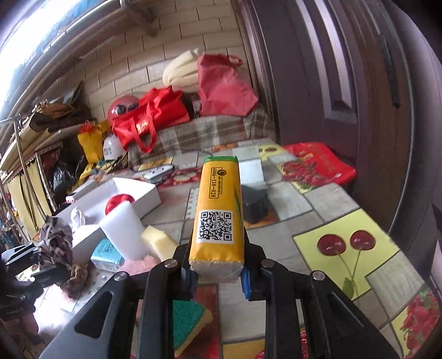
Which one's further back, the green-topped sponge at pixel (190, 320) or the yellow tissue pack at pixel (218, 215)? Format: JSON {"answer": "green-topped sponge"}
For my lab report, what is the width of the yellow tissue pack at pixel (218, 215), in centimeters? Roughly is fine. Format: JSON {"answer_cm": 2}
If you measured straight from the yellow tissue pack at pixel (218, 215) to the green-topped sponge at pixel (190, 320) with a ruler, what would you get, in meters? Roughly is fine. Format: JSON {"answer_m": 0.10}
